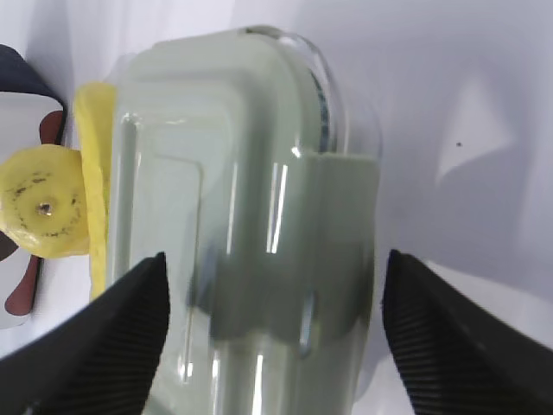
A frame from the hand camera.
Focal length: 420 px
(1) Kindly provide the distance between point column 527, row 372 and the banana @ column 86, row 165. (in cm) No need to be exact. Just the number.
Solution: 22
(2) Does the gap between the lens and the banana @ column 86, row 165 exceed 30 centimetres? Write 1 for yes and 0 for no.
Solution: 0
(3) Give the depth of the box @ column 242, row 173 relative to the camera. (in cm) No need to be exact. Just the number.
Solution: 10
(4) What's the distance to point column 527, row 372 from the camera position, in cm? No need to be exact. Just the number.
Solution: 7
